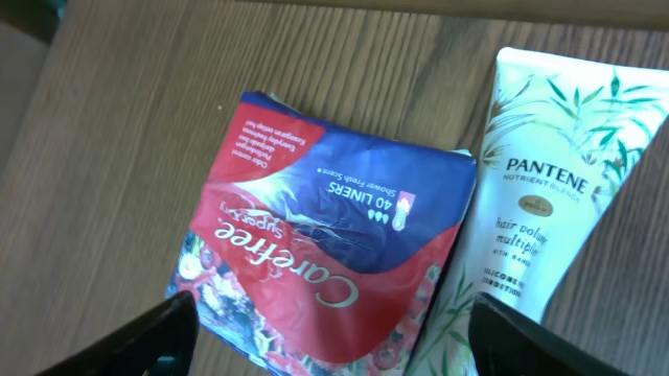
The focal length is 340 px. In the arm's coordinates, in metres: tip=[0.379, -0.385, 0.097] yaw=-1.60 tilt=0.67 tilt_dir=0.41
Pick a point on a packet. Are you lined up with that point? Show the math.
Packet: at (332, 205)
Going straight down, the gripper lands at: (367, 291)
Offset right in the image ~ -0.015 m
Offset up in the image ~ 0.036 m
Image right, in the arm's axes = (cos(yaw), sin(yaw)) = (cos(-1.60), sin(-1.60)) = (-0.029, -1.000)
Image up, in the arm's axes = (-sin(yaw), cos(yaw)) = (1.000, -0.029)
Move = offset right * image right + offset up * image up = -0.015 * (-0.029, -1.000) + 0.036 * (1.000, -0.029) = (0.036, 0.014) m
New position = tip + move = (0.379, -0.385) + (0.036, 0.014) = (0.415, -0.371) m
Length of the move = sqrt(0.036**2 + 0.014**2) = 0.039 m
Lined up (within 0.02 m)? 0.039 >= 0.02, so no
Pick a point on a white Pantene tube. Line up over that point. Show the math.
White Pantene tube: at (577, 115)
Going straight down, the gripper lands at: (367, 291)
Offset right in the image ~ 0.090 m
Offset up in the image ~ 0.077 m
Image right, in the arm's axes = (cos(yaw), sin(yaw)) = (cos(-1.60), sin(-1.60)) = (-0.029, -1.000)
Image up, in the arm's axes = (-sin(yaw), cos(yaw)) = (1.000, -0.029)
Move = offset right * image right + offset up * image up = 0.090 * (-0.029, -1.000) + 0.077 * (1.000, -0.029) = (0.074, -0.092) m
New position = tip + move = (0.379, -0.385) + (0.074, -0.092) = (0.453, -0.477) m
Length of the move = sqrt(0.074**2 + (-0.092)**2) = 0.118 m
Lined up before the move (within 0.02 m)? 0.118 >= 0.02, so no
